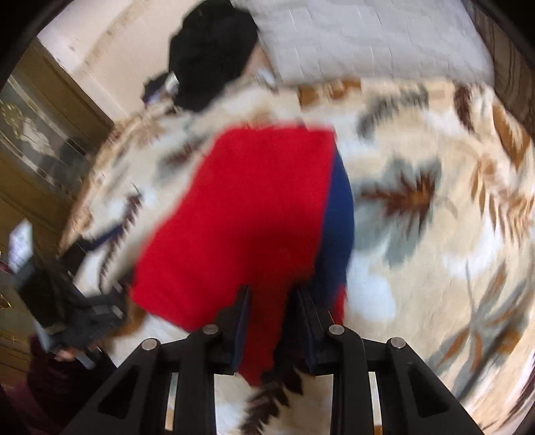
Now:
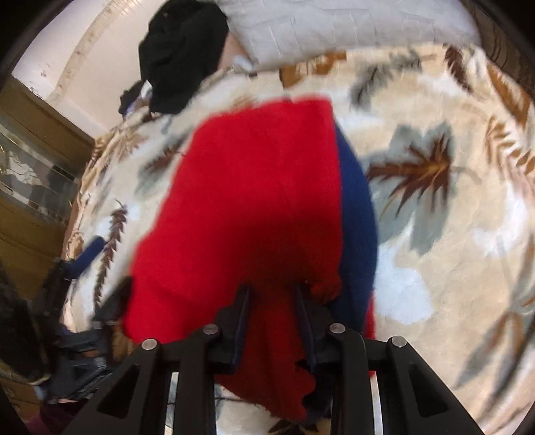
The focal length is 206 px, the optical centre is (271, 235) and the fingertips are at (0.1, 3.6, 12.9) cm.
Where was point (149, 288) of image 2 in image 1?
[157, 272]
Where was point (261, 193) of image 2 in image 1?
[267, 204]
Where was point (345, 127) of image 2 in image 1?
[346, 153]
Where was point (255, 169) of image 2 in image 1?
[265, 184]
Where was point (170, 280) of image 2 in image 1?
[178, 267]
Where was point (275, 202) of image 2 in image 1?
[276, 213]
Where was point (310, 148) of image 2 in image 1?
[310, 172]
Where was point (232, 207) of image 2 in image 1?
[242, 212]
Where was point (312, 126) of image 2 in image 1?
[314, 153]
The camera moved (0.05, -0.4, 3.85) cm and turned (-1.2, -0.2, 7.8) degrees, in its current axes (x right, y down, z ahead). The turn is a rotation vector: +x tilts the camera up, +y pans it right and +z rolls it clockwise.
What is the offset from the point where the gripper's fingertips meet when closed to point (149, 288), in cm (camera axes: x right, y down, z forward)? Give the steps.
In image 1: (157, 272)
Lens distortion: too large to triangulate
Estimated depth ≈ 14.3 cm
Right of the camera ≈ -9.9 cm
Down from the camera ≈ 4.3 cm
From the fingertips = (right, down, depth) − fingertips = (-9.9, 4.3, 14.3) − (0.1, 3.6, 12.9) = (-10.0, 0.7, 1.4) cm
Would the fingertips close on that exact spot? no
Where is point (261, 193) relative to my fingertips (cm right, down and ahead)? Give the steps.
In image 1: (267, 204)
Lens distortion: small
Corrected for the turn = (267, 204) rotated by (1.2, 0.2, -7.8) degrees = (263, 200)
Parallax in y = 200 − 193 = 7 px, too small to triangulate
Estimated depth ≈ 14.0 cm
Right of the camera = (x − centre x) × depth / focal length = (261 − 271) × 14.0 / 206 = -0.7 cm
Down from the camera = (y − centre y) × depth / focal length = (193 − 235) × 14.0 / 206 = -2.9 cm
From the fingertips = (right, down, depth) − fingertips = (-0.7, -2.9, 14.0) − (0.1, 3.6, 12.9) = (-0.8, -6.5, 1.1) cm
Would the fingertips close on that exact spot? no
